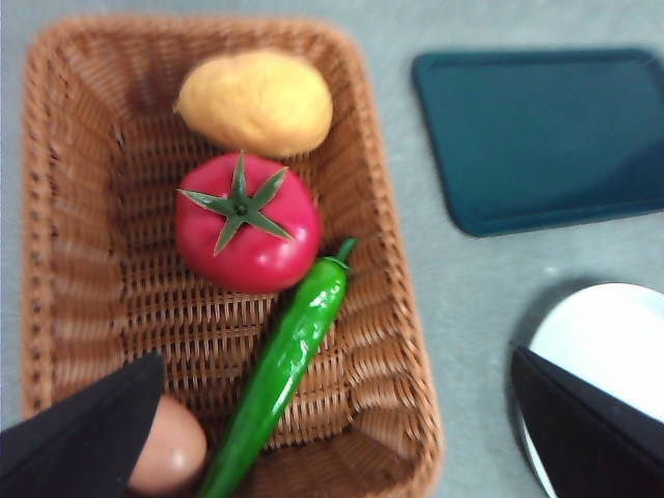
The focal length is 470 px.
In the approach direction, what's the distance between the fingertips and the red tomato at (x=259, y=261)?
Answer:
~4.9 in
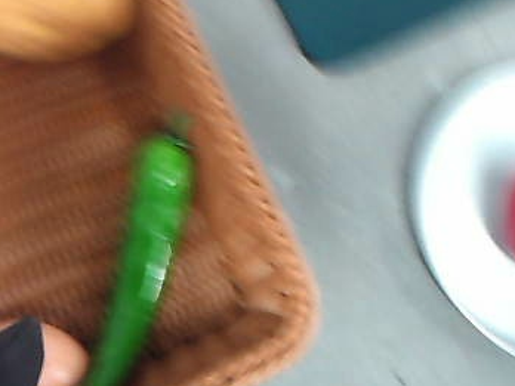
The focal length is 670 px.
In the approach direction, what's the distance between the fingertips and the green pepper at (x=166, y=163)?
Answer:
~9.8 in
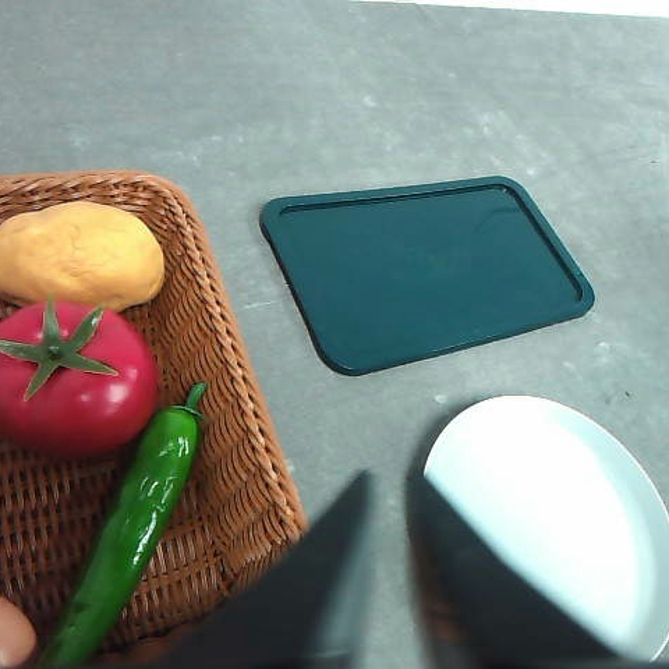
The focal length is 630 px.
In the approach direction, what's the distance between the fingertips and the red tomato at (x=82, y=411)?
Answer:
~6.4 in
